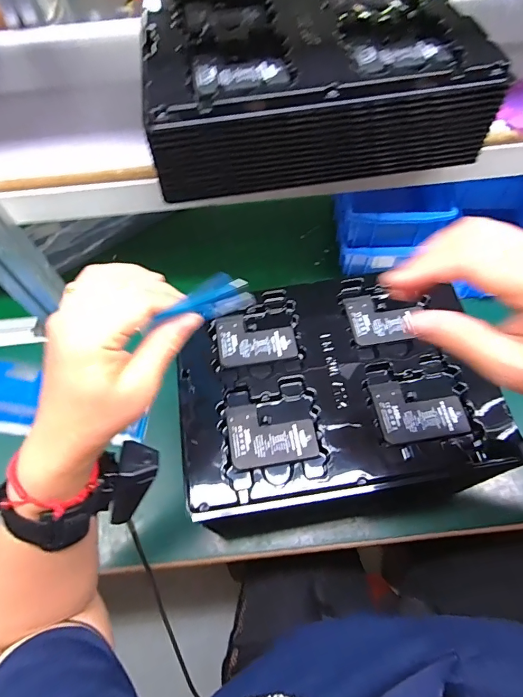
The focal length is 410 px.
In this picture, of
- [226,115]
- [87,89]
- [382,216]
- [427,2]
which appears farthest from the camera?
[87,89]

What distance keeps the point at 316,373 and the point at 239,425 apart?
3.39 inches

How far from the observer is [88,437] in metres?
0.236

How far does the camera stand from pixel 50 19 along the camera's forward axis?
4.638 ft

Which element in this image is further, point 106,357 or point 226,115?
point 226,115

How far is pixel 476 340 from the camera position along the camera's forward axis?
0.694 feet

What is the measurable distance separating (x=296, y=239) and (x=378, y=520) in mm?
421

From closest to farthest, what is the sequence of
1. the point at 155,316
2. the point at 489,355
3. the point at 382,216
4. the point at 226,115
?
the point at 489,355 → the point at 155,316 → the point at 226,115 → the point at 382,216

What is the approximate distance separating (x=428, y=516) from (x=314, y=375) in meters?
0.231

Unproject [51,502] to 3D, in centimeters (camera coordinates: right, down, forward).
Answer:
(-13.0, 9.6, 25.4)

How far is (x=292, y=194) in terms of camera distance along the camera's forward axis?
456mm

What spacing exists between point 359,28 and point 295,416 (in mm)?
347

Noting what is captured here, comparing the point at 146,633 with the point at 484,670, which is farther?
the point at 146,633

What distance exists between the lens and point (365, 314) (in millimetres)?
420

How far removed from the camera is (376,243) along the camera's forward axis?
54.3 cm

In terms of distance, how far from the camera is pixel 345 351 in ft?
1.297

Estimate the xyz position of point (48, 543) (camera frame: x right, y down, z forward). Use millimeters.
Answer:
(-142, 130, 274)

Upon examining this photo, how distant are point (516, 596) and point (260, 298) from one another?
52.1 centimetres

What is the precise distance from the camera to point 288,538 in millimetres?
446

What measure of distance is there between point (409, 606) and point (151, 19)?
734 mm

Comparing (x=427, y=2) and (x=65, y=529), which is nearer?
(x=65, y=529)

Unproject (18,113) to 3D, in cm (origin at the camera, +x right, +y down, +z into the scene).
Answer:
(-31.1, -30.1, 52.6)

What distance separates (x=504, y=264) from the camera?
0.750ft
